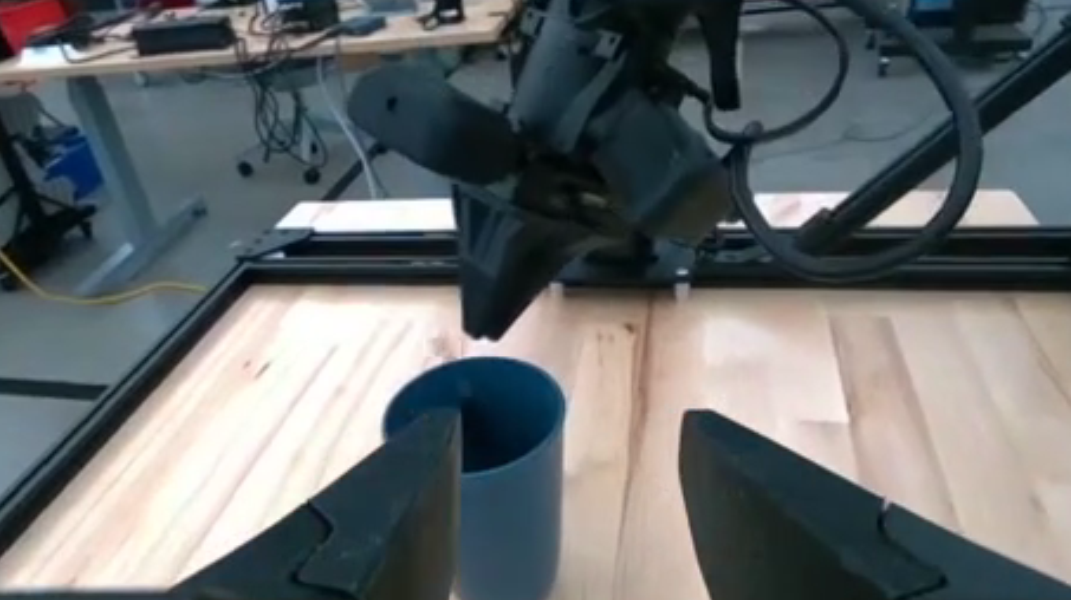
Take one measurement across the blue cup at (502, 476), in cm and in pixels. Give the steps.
Real span ≈ 13.0 cm
Edge pixels: (450, 363), (552, 586)
Apparent span = √((552 - 450)² + (586 - 363)²) = 245 px
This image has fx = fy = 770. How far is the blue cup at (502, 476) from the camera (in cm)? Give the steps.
Distance from the camera = focal length × real span / apparent span = 770 × 13.0 / 245 = 40.9 cm
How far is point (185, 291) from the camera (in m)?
2.746
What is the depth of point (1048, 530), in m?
0.422
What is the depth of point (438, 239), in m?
0.776
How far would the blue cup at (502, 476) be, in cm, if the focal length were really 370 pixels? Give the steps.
Distance from the camera = focal length × real span / apparent span = 370 × 13.0 / 245 = 19.6 cm
